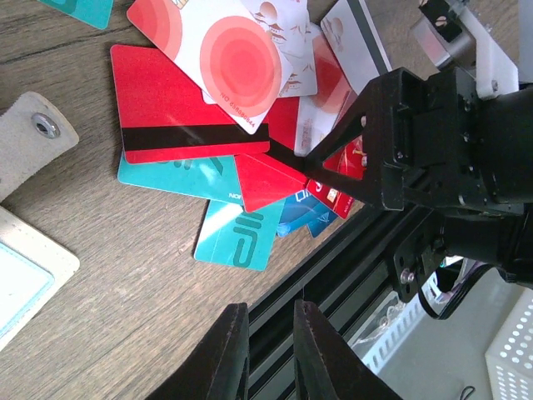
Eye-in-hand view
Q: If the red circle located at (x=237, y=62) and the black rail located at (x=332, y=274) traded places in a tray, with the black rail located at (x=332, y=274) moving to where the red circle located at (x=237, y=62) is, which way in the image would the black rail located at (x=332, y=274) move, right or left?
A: left
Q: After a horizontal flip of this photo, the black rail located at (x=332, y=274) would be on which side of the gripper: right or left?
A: left
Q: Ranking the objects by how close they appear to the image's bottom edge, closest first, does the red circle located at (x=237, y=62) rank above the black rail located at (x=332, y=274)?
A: no
